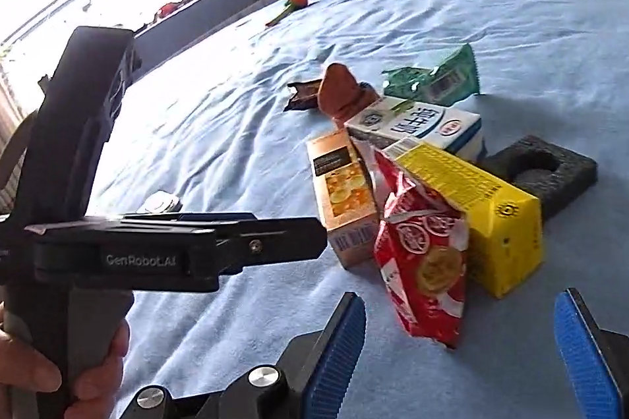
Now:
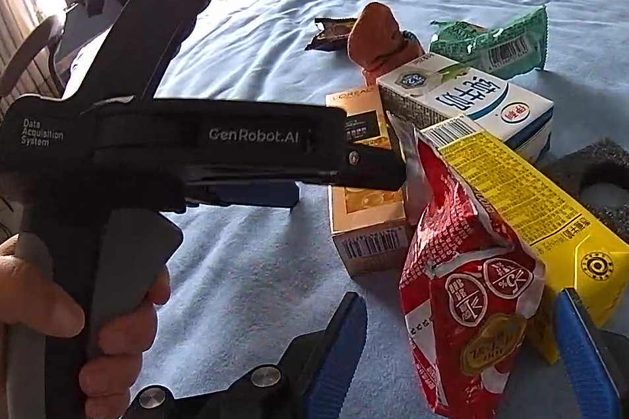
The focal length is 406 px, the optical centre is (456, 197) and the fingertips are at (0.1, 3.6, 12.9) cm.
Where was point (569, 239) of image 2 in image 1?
[486, 198]
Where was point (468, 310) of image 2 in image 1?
[415, 244]
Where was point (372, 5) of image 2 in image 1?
[332, 66]
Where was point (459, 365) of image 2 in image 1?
[417, 285]
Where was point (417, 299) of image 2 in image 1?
[386, 256]
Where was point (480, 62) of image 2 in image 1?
[424, 96]
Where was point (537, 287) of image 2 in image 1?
[462, 228]
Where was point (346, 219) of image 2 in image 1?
[334, 220]
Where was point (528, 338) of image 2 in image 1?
[472, 273]
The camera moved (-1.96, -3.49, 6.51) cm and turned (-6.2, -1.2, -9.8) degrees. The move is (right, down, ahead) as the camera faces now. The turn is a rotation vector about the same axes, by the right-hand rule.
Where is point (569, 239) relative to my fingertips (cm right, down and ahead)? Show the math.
In image 1: (486, 198)
Lens distortion: small
Corrected for the turn = (486, 198) rotated by (6.2, 1.2, 9.8) degrees = (498, 160)
Disparity in y = 160 − 239 = -79 px
Pixels from centre = 160 − 197 = -37 px
Depth = (focal length × move down − pixels from centre × move ahead) / disparity = (406 × (-3.49) − (-37) × 6.51) / (-79) = (-1416.94 − (-240.87)) / (-79) = -1176.07 / (-79) = 14.9 cm
Right of the camera ≈ 4.3 cm
Down from the camera ≈ 1.6 cm
From the fingertips = (right, down, depth) − fingertips = (4.3, 1.6, 14.9) − (0.1, 3.6, 12.9) = (4.2, -2.0, 2.0) cm
Between the fingers? no
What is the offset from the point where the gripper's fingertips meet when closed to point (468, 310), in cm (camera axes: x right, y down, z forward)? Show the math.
In image 1: (415, 244)
Lens distortion: small
Corrected for the turn = (415, 244) rotated by (6.2, 1.2, 9.8) degrees = (420, 193)
Disparity in y = 193 − 310 = -117 px
Pixels from centre = 193 − 197 = -4 px
Depth = (focal length × move down − pixels from centre × move ahead) / disparity = (406 × (-3.49) − (-4) × 6.51) / (-117) = (-1416.94 − (-26.04)) / (-117) = -1390.9 / (-117) = 11.9 cm
Right of the camera = (x − centre x) × depth / focal length = (468 − 456) × 11.9 / 406 = 0.4 cm
Down from the camera = (y − centre y) × depth / focal length = (310 − 197) × 11.9 / 406 = 3.3 cm
From the fingertips = (right, down, depth) − fingertips = (0.4, 3.3, 11.9) − (0.1, 3.6, 12.9) = (0.3, -0.3, -1.0) cm
Between the fingers? yes
